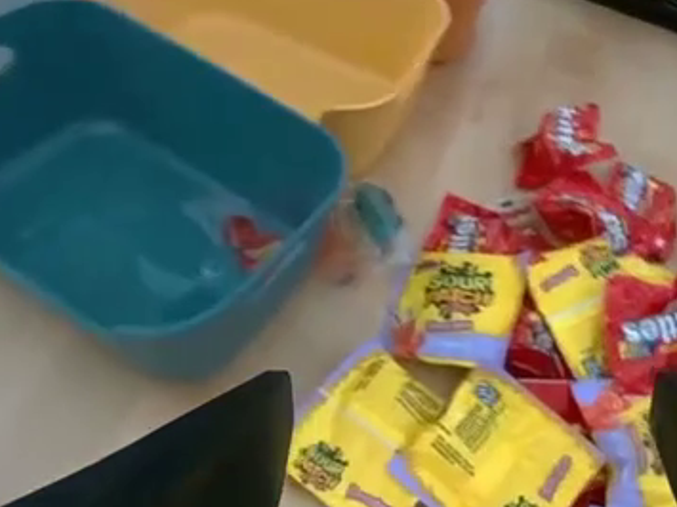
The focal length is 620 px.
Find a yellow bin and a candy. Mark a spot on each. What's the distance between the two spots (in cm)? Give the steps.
Yellow bin: at (321, 25), depth: about 45.0 cm
Candy: at (372, 408), depth: about 30.6 cm
Difference in the image plane: about 25.7 cm
Depth difference = 45.0 - 30.6 = 14.4 cm
Straight-line distance = sqrt(difference in the image plane^2 + depth difference^2) = sqrt(25.7^2 + 14.4^2) = 29.5 cm
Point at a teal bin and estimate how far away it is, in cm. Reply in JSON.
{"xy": [54, 132], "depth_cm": 36.2}
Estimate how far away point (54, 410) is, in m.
0.289
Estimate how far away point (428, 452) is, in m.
0.298
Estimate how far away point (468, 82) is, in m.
0.492
